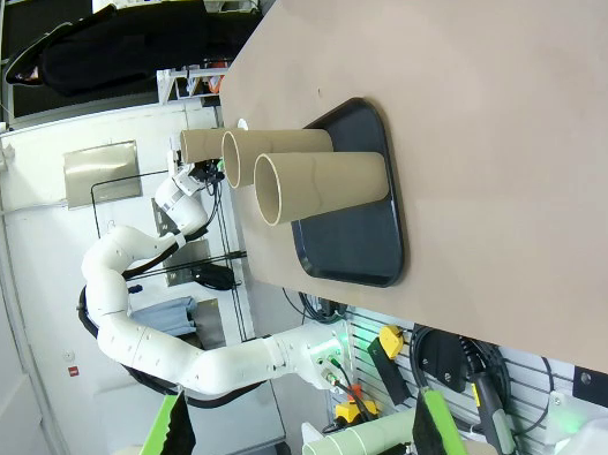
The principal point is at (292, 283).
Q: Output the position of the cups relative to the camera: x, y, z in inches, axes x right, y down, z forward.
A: (0.9, -4.5, 18.4)
